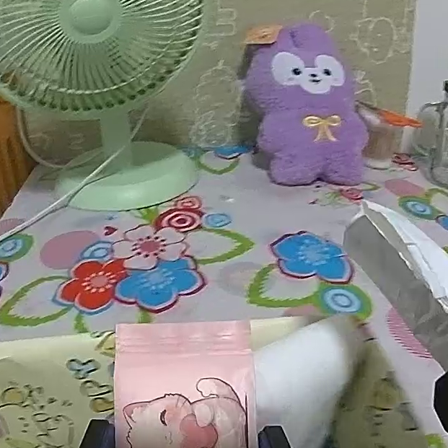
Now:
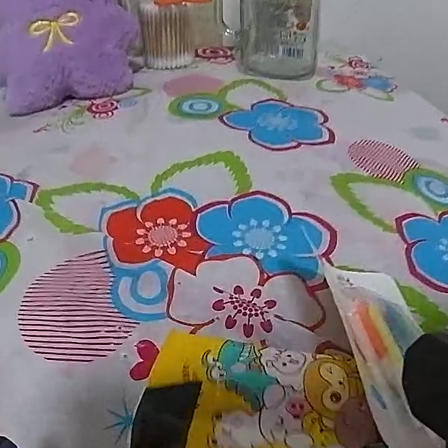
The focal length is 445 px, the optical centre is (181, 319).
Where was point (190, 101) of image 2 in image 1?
[411, 202]
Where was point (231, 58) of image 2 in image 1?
[415, 166]
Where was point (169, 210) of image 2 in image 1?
hidden
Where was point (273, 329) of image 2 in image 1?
out of view
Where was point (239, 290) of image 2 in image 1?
out of view
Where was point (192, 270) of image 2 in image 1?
out of view
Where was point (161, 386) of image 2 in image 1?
out of view
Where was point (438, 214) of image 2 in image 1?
out of view
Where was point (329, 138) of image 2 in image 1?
out of view
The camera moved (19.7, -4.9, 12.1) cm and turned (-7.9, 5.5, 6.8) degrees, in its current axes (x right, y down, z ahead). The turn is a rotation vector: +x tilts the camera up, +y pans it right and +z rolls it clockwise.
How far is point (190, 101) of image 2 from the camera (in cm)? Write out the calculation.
In image 1: (411, 202)
Lens distortion: too large to triangulate
Estimated depth ≈ 34.0 cm
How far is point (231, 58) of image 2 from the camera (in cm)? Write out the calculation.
In image 1: (415, 166)
Lens distortion: too large to triangulate
Estimated depth ≈ 42.0 cm
